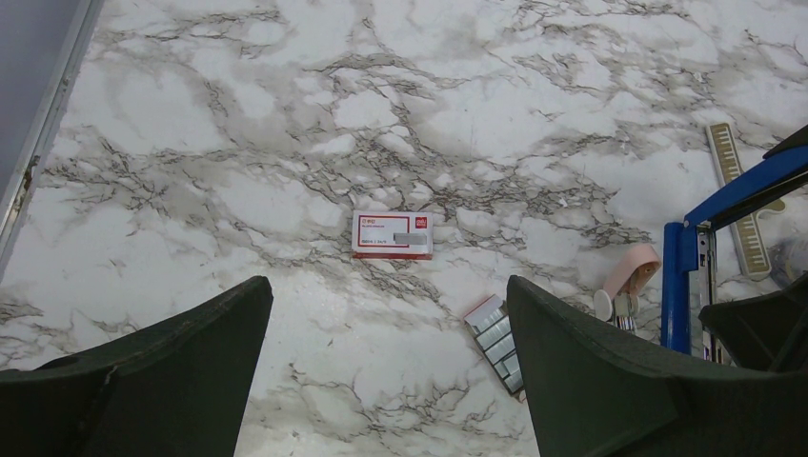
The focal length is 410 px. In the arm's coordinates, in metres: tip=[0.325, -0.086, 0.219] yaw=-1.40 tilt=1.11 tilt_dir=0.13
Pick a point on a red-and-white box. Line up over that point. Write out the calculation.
Red-and-white box: pixel (391, 235)
Where the gripper would land: (379, 314)
Gap right in the picture ≈ 0.009 m
Gap up in the picture ≈ 0.063 m
Picture right, in the arm's axes = (cos(yaw), sin(yaw)) = (cos(-1.40), sin(-1.40)) = (0.170, -0.985)
Picture up, in the arm's axes = (-sin(yaw), cos(yaw)) = (0.985, 0.170)
Move = gap right × picture right + gap up × picture up = 0.009 × (0.170, -0.985) + 0.063 × (0.985, 0.170) = (0.064, 0.002) m
Goal = tip + move = (0.325, -0.086) + (0.064, 0.002) = (0.389, -0.084) m
Distance to move = √(0.064² + 0.002²) = 0.064 m
Already lined up (within 0.02 m)? 0.064 ≥ 0.02, so no
